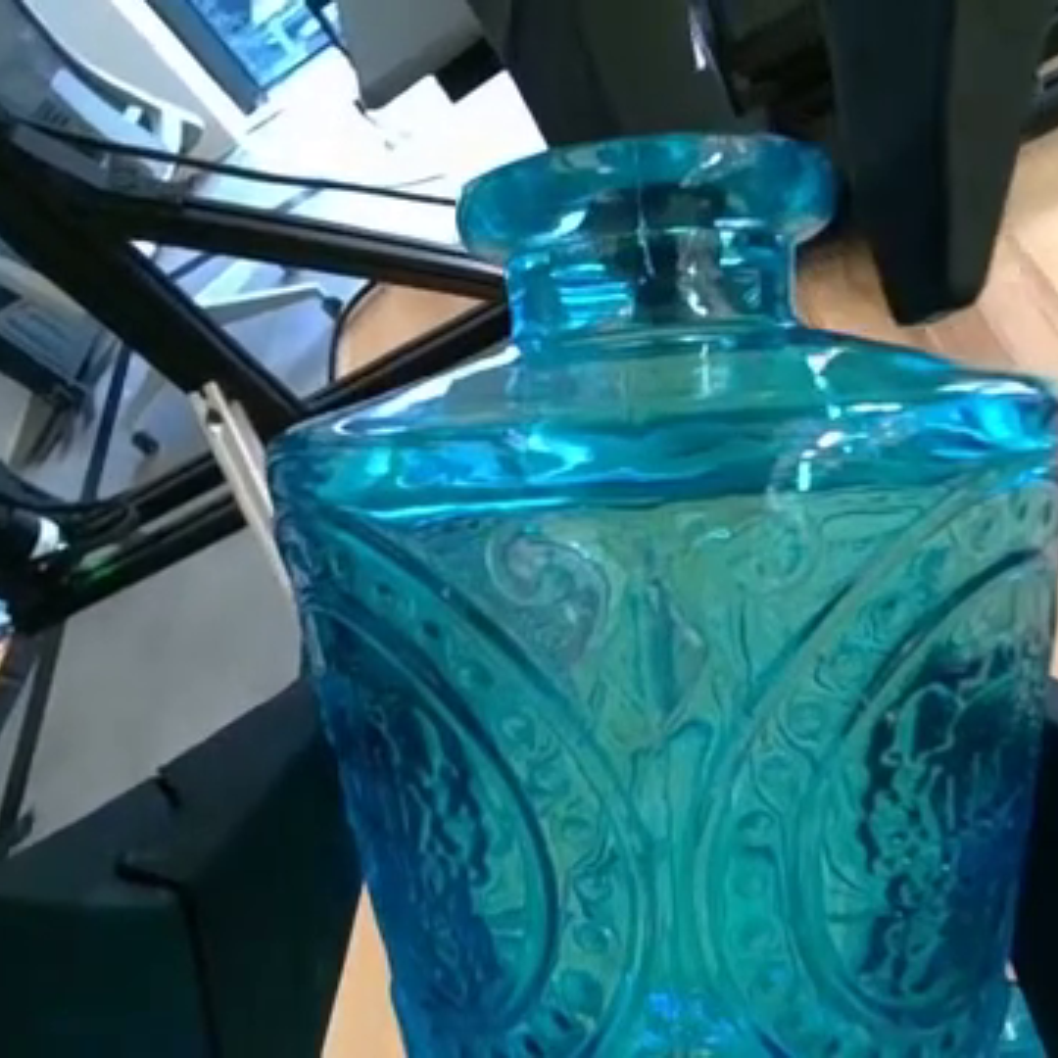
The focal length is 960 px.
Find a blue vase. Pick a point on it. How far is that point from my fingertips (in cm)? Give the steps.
Where the fingertips would meet: pixel (661, 688), depth ≈ 10.9 cm
Blue vase: pixel (677, 545), depth ≈ 6.4 cm
Forward = object depth - fingertip depth = 6.4 - 10.9 = -4.5 cm
Right of the fingertips ≈ -0.3 cm
Down from the fingertips ≈ -1.7 cm
Total distance = sqrt(forward^2 + right^2 + down^2) = sqrt((-4.5)^2 + (-0.3)^2 + (-1.7)^2) = 4.8 cm
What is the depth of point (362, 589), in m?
0.070
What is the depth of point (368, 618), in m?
0.071
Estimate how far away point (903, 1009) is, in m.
0.074
